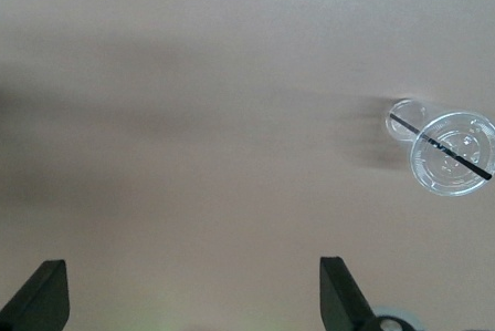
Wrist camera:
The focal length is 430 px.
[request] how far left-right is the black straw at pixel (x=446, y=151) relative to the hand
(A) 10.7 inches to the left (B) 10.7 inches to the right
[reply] (B)
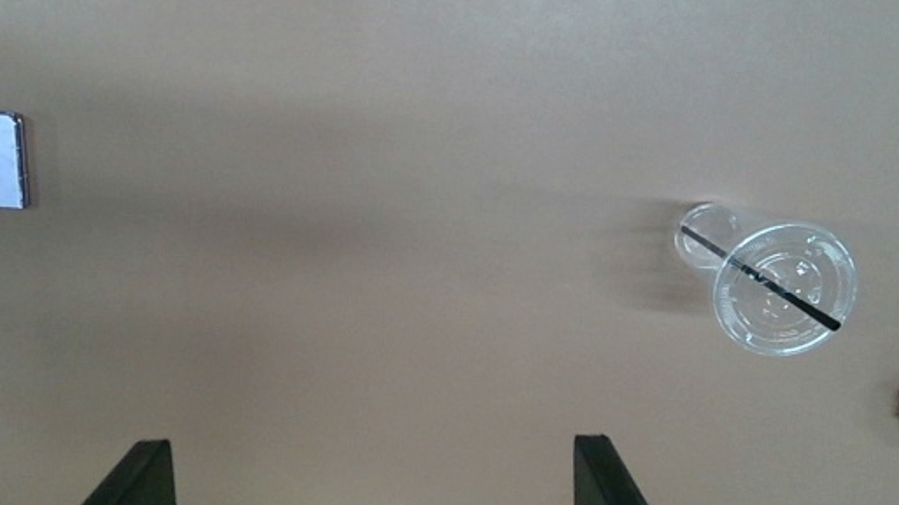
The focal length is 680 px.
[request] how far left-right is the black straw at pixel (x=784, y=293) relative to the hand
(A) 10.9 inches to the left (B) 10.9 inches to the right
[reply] (B)
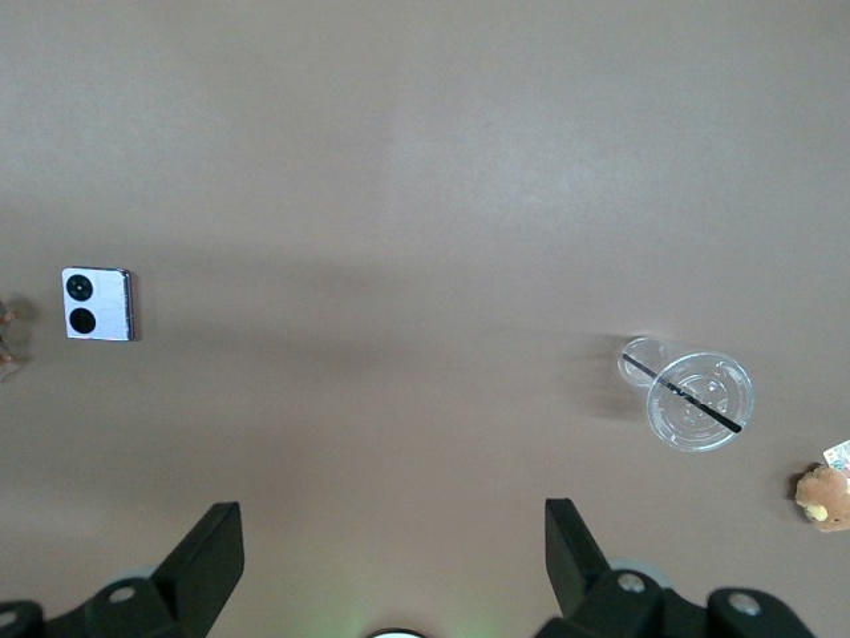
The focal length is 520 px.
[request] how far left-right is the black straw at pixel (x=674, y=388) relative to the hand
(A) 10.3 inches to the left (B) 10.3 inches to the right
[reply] (B)
